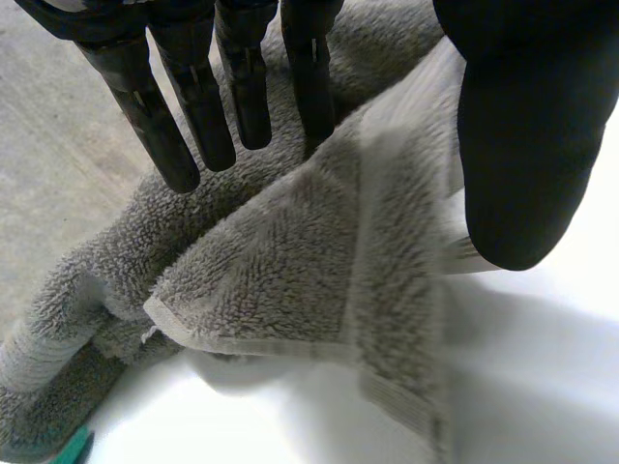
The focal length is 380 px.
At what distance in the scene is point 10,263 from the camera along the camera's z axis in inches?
20.69

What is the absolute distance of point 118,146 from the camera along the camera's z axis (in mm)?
603

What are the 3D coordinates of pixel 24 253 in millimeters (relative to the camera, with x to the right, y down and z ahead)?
(-406, 26, 535)

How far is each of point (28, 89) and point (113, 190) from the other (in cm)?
17.5

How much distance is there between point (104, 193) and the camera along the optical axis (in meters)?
0.593

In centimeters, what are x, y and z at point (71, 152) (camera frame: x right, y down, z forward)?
(-35.9, -12.5, 56.4)

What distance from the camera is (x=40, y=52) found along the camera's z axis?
0.538 metres

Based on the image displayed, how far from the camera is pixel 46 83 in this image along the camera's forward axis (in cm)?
54.3

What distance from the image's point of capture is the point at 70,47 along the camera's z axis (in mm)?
559

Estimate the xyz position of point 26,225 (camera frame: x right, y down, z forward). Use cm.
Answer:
(-40.4, -1.4, 53.5)

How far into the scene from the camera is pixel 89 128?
1.895 feet

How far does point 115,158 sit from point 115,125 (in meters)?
0.052

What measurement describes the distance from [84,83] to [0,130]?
0.430 ft

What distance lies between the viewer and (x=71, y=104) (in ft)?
1.844

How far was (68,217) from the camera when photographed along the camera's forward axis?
56.5 cm
